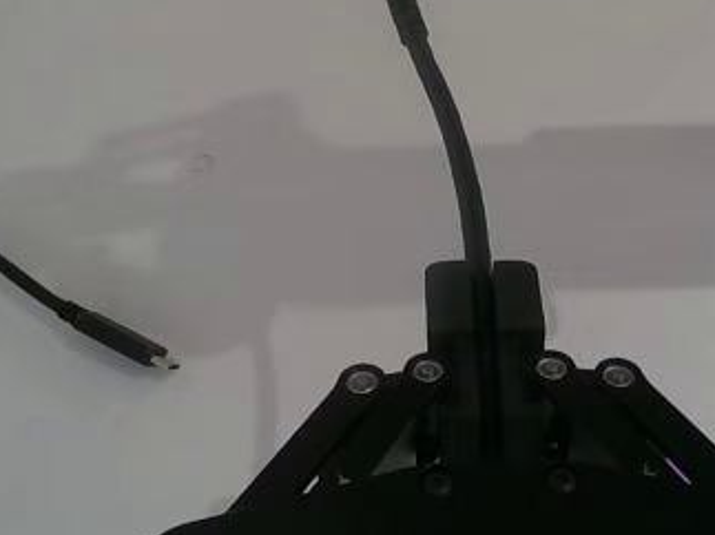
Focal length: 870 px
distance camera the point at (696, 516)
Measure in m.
Approx. 0.109 metres
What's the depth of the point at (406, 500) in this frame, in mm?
Approx. 115 millimetres
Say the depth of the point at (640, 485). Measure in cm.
Approx. 11.4 centimetres
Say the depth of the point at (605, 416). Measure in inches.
Approx. 5.7 inches
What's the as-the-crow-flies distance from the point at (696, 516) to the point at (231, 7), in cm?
Approx. 30.0 centimetres
